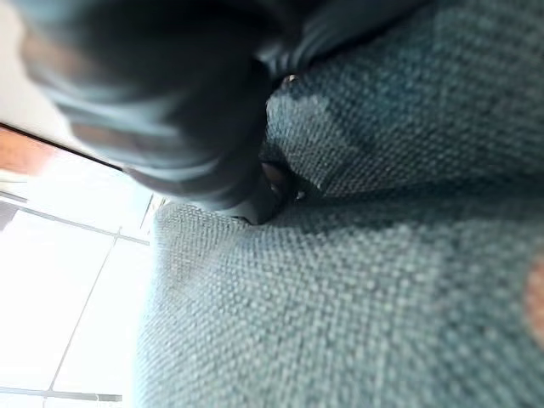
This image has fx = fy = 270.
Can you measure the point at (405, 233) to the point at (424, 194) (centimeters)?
1.3 centimeters
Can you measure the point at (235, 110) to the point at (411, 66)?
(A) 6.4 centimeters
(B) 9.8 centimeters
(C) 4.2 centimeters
C
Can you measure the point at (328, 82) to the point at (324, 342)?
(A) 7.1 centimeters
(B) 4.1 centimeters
A
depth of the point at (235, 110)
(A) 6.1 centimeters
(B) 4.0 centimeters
A
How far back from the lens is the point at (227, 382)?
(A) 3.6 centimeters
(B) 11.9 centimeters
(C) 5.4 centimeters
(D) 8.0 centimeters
D
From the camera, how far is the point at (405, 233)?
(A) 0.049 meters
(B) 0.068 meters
B
